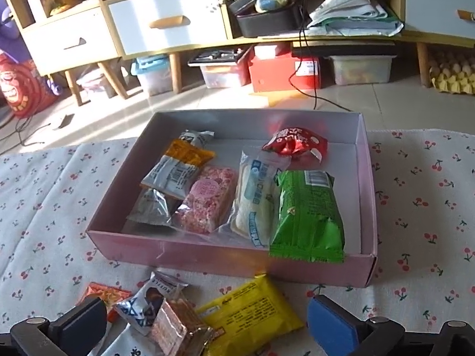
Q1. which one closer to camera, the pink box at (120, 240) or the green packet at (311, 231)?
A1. The green packet

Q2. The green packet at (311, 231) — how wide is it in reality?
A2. 47 millimetres

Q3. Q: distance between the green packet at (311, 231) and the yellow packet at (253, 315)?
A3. 75 millimetres

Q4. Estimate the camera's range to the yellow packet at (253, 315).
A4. 255 millimetres

